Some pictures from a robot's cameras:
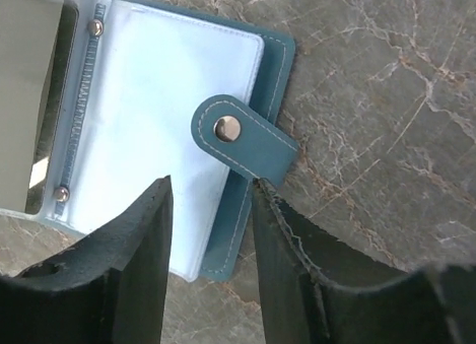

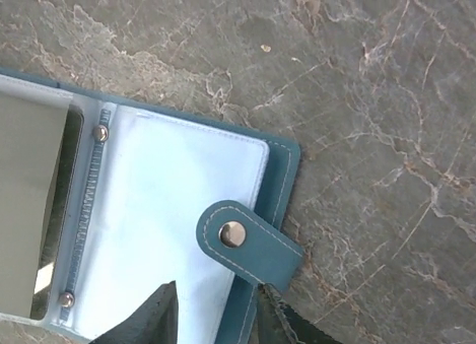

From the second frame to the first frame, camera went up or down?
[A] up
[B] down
[B]
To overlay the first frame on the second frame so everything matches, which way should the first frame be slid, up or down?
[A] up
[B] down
[B]
